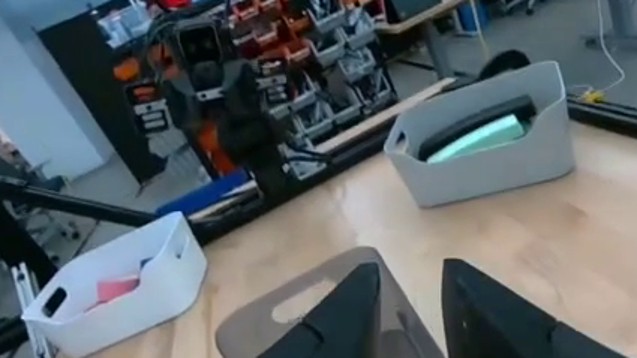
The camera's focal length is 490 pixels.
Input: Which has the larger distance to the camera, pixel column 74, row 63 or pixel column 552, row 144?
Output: Pixel column 74, row 63.
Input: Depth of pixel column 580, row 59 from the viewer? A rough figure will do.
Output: 2937mm.
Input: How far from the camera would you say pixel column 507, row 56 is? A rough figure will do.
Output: 747mm.
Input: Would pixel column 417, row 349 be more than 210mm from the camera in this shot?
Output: Yes.
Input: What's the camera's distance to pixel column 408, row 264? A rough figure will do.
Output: 472mm.
